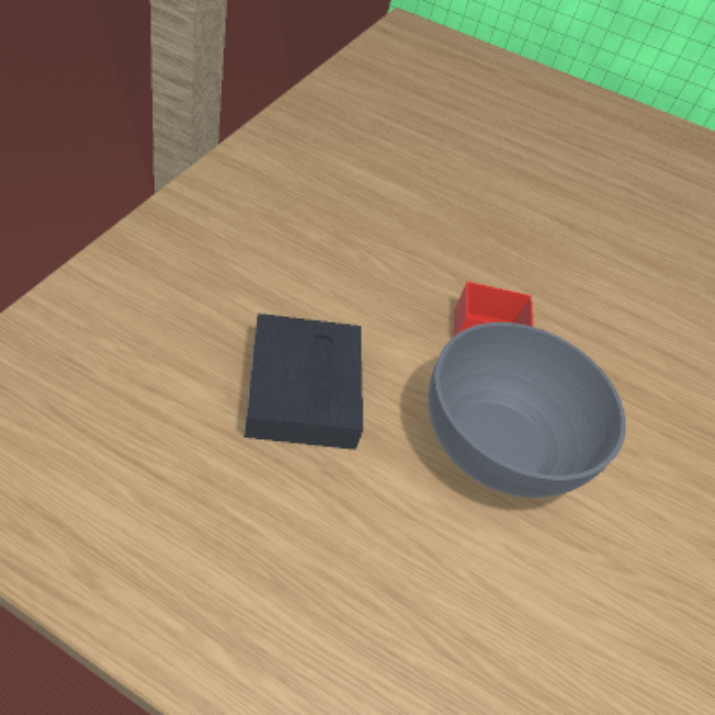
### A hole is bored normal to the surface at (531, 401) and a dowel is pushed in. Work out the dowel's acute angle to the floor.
47°

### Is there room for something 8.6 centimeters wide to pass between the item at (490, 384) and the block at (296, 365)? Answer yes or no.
no

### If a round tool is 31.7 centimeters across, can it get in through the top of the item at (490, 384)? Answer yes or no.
no

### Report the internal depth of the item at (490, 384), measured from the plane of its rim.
6.8 centimeters

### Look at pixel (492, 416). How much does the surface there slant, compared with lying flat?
0°

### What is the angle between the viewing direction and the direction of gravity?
42°

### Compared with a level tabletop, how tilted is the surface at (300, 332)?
0°

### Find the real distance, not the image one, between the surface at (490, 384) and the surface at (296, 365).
18.1 centimeters

